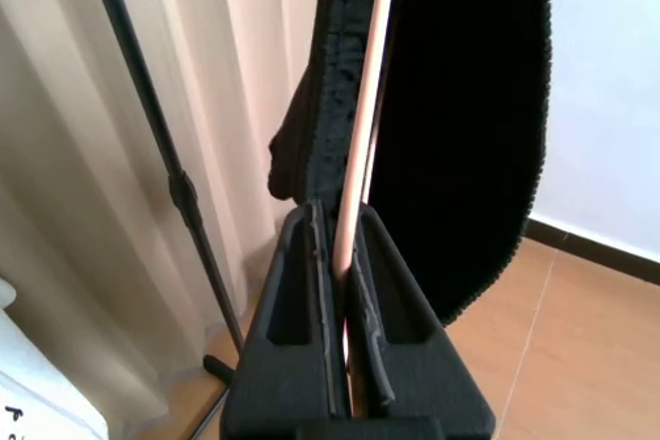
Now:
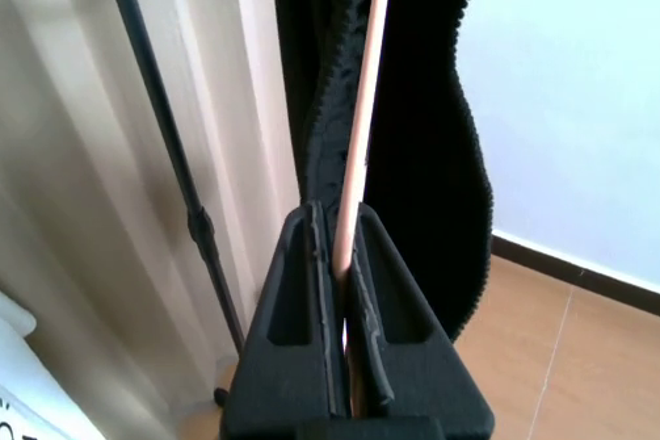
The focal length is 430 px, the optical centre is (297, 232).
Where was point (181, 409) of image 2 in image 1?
[170, 376]
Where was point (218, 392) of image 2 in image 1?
[208, 358]
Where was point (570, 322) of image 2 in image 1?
[552, 285]
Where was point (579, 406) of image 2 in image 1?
[558, 365]
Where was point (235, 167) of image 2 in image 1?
[218, 131]
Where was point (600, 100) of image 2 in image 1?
[591, 61]
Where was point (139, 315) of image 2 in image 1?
[124, 284]
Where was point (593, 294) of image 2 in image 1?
[576, 258]
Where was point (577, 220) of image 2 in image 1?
[563, 184]
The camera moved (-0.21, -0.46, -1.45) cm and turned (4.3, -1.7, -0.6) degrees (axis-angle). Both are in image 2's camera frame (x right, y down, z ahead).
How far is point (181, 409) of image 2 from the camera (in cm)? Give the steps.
In image 1: (170, 376)
Lens distortion: small
Corrected for the turn = (170, 376) rotated by (-4.3, 1.7, 0.6) degrees = (179, 410)
Disparity in x = 179 - 181 = -2 px, too small to triangulate
Depth by eye ≈ 122.3 cm
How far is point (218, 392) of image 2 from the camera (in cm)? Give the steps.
In image 1: (208, 358)
Lens distortion: small
Corrected for the turn = (208, 358) rotated by (-4.3, 1.7, 0.6) degrees = (218, 392)
Disparity in x = 218 - 218 = 0 px, too small to triangulate
Depth by eye ≈ 127.8 cm
